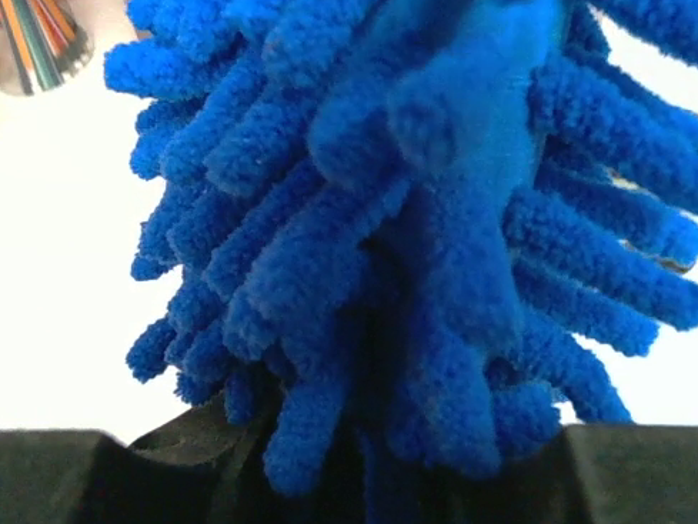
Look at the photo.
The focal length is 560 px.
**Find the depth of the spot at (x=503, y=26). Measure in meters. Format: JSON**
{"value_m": 0.063}

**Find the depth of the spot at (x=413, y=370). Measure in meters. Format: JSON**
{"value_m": 0.067}

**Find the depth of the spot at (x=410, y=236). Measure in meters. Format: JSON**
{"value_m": 0.068}

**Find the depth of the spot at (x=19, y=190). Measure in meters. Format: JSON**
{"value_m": 0.388}

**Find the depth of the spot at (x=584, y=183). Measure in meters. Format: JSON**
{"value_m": 0.073}

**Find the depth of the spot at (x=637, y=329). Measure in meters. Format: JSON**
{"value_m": 0.075}

